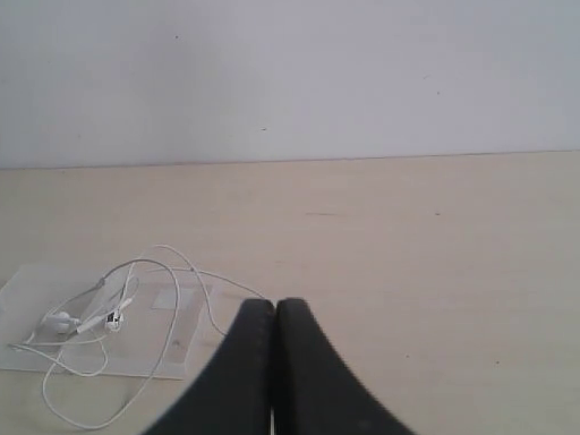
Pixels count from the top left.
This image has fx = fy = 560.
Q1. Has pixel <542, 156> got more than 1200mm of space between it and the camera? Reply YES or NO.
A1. NO

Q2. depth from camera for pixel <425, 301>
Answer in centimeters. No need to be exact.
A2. 46cm

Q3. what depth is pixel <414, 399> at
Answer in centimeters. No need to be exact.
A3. 37cm

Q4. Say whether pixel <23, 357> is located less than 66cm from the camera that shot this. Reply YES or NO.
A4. YES

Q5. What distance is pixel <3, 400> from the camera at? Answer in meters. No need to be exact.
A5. 0.40m

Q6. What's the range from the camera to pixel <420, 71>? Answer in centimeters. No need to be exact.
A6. 63cm

